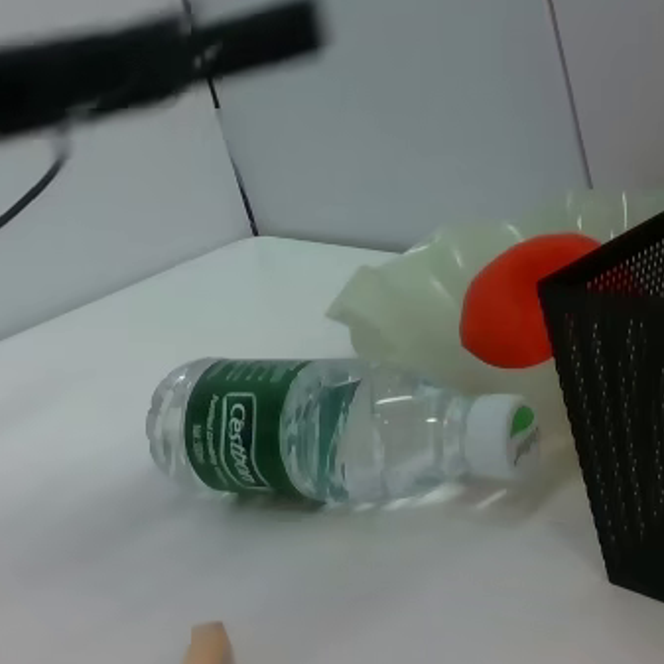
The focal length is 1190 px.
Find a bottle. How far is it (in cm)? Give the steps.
Location: (324, 430)
Endpoints: (342, 501), (344, 361)
Span in the image = √((344 - 342)² + (501 - 361)²) = 140 px
Real span ≈ 5.7 cm
Depth = focal length × real span / span in the image = 1190 × 5.7 / 140 = 48.5 cm
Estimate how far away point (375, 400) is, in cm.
48.0
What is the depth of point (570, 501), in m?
0.466
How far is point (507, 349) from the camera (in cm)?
53.2
